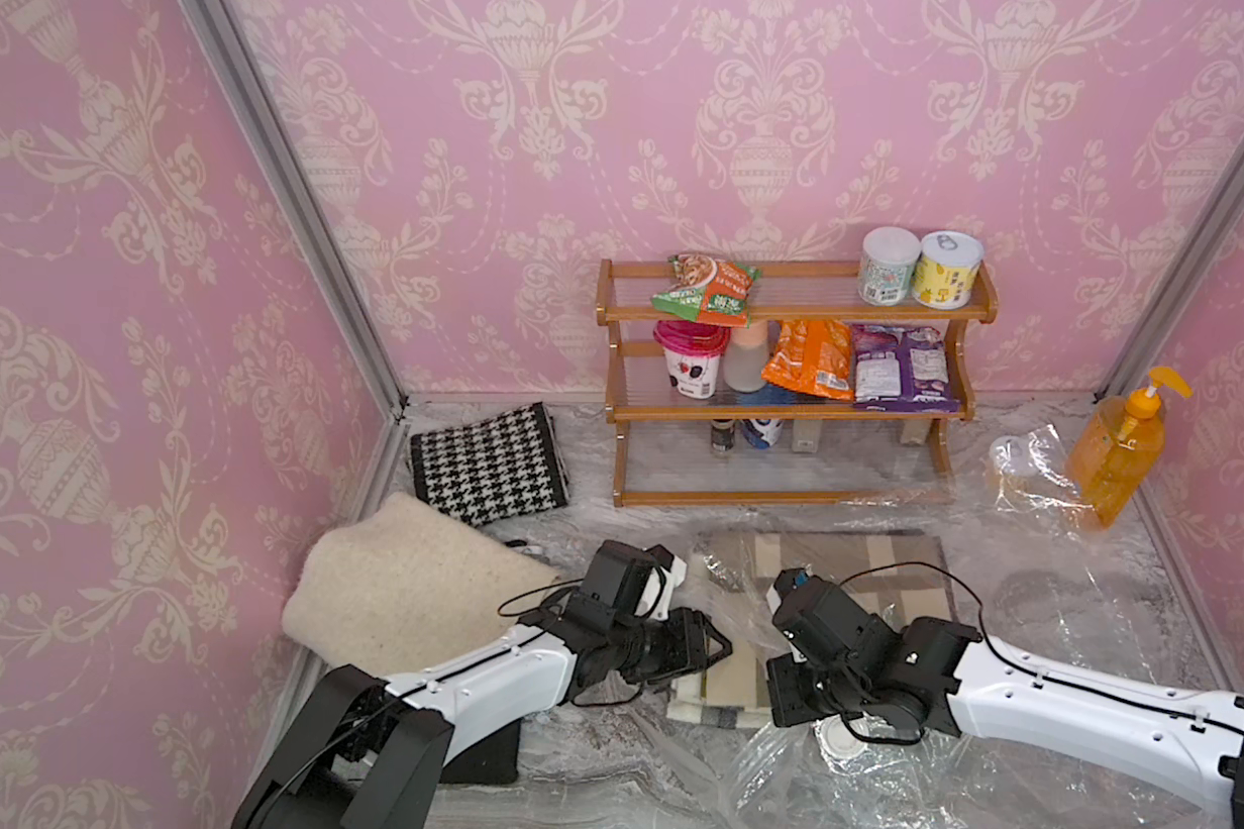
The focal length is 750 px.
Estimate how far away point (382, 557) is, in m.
0.961
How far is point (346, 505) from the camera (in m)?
1.137
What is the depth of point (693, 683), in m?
0.884
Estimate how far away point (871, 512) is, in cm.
107.0
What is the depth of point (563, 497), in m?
1.071
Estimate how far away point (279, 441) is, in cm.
95.8
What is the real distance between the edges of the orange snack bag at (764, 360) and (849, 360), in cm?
12.3
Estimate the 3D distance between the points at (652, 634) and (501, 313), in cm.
60.0
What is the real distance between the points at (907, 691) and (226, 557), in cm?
76.0
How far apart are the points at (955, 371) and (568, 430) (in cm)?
58.9
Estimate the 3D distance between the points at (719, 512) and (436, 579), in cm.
39.2
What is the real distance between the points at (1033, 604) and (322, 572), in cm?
92.5
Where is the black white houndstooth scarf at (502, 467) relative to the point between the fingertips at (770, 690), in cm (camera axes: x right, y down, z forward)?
-36.8, -24.5, 26.4
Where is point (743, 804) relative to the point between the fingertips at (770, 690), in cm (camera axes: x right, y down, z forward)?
-3.4, 7.9, -10.2
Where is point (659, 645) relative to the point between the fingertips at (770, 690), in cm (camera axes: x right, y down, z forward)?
-11.9, -5.8, -3.8
